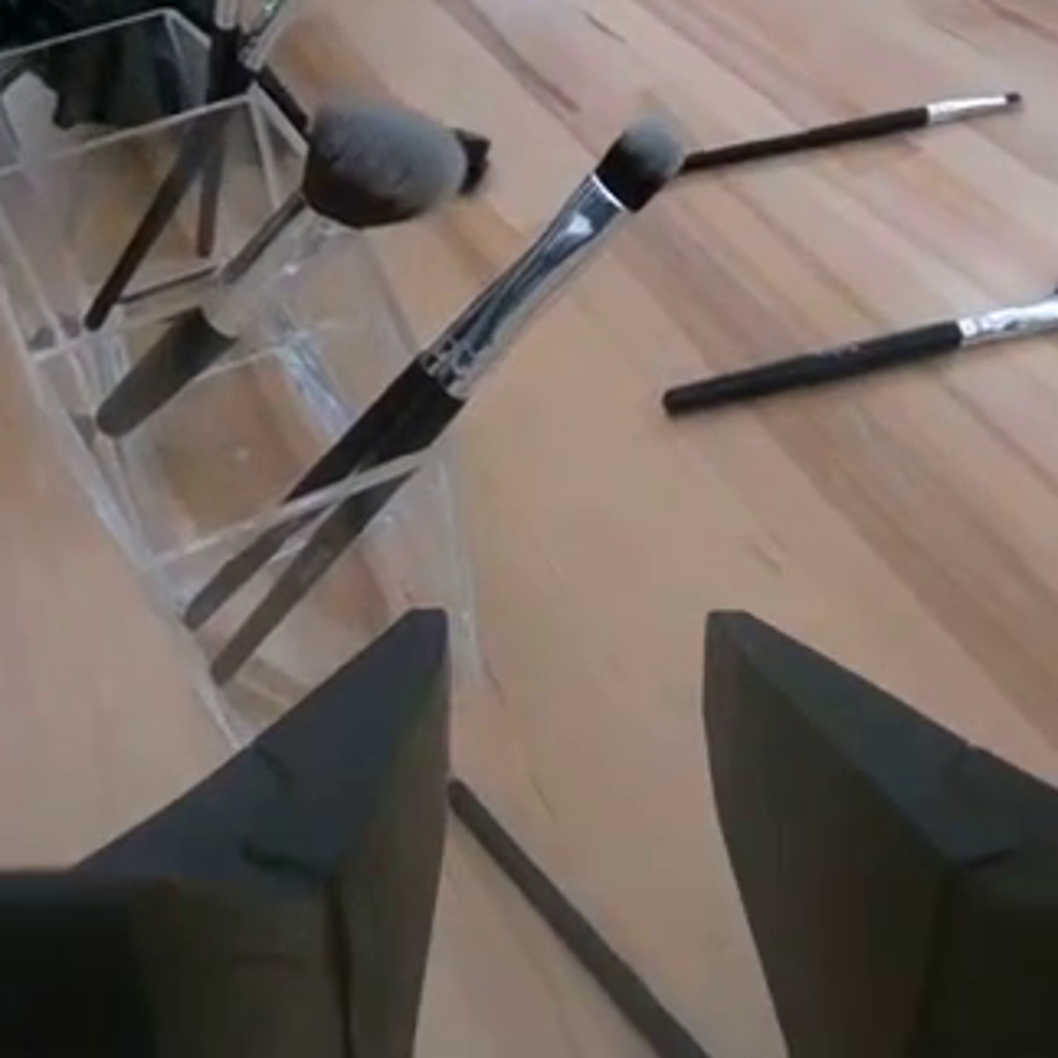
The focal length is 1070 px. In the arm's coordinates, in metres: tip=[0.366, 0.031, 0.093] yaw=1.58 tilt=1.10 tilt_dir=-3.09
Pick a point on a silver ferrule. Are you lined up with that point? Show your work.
Silver ferrule: at (519, 293)
Going straight down, the gripper lands at: (599, 983)
Offset right in the image ~ -0.006 m
Offset up in the image ~ 0.049 m
Image right, in the arm's axes = (cos(yaw), sin(yaw)) = (cos(1.58), sin(1.58)) = (-0.009, 1.000)
Image up, in the arm's axes = (-sin(yaw), cos(yaw)) = (-1.000, -0.009)
Move = offset right * image right + offset up * image up = -0.006 * (-0.009, 1.000) + 0.049 * (-1.000, -0.009) = (-0.049, -0.006) m
Target = tip + move = (0.366, 0.031) + (-0.049, -0.006) = (0.317, 0.025) m
Distance to move = sqrt((-0.049)**2 + (-0.006)**2) = 0.049 m
Lined up (within 0.02 m)? 0.049 >= 0.02, so no
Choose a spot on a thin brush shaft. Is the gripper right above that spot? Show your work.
Thin brush shaft: at (922, 342)
Going straight down, the gripper lands at: (599, 983)
Offset right in the image ~ 0.097 m
Offset up in the image ~ 0.158 m
Image right, in the arm's axes = (cos(yaw), sin(yaw)) = (cos(1.58), sin(1.58)) = (-0.009, 1.000)
Image up, in the arm's axes = (-sin(yaw), cos(yaw)) = (-1.000, -0.009)
Move = offset right * image right + offset up * image up = 0.097 * (-0.009, 1.000) + 0.158 * (-1.000, -0.009) = (-0.159, 0.096) m
Target = tip + move = (0.366, 0.031) + (-0.159, 0.096) = (0.207, 0.127) m
Distance to move = sqrt((-0.159)**2 + 0.096**2) = 0.186 m
Lined up (within 0.02 m)? 0.186 >= 0.02, so no
